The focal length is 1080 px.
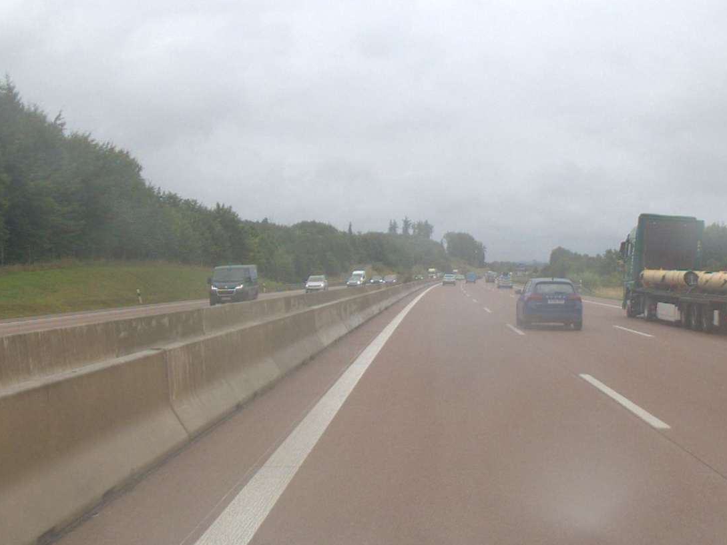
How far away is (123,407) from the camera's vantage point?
26.8 feet

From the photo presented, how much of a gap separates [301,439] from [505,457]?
2.00m

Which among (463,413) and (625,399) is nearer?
(463,413)

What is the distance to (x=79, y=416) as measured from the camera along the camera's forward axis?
23.7 feet

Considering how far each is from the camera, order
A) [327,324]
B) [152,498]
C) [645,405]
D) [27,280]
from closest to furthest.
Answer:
[152,498], [645,405], [327,324], [27,280]

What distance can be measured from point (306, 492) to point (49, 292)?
7180 cm

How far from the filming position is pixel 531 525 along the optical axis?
6.69 m

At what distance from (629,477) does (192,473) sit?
3350 millimetres

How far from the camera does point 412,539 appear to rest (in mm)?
6289

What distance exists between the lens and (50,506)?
632 centimetres

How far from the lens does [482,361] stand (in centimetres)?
1910

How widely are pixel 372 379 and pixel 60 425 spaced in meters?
9.27

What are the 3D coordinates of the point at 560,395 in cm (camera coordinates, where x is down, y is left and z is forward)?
(154, -256, 1389)

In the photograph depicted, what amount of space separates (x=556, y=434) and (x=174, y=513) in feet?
15.2

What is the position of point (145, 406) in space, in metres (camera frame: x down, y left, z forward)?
(1.02, 1.74, 8.80)

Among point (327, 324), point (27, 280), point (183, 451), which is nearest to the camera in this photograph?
point (183, 451)

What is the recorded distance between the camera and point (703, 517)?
22.5ft

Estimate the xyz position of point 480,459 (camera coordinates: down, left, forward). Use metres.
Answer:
(1.49, -0.98, 8.99)

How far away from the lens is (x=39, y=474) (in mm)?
6367

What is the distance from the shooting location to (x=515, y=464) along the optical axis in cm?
876

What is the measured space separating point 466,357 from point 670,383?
4990mm

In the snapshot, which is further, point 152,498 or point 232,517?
point 152,498

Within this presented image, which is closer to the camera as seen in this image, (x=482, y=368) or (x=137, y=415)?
(x=137, y=415)
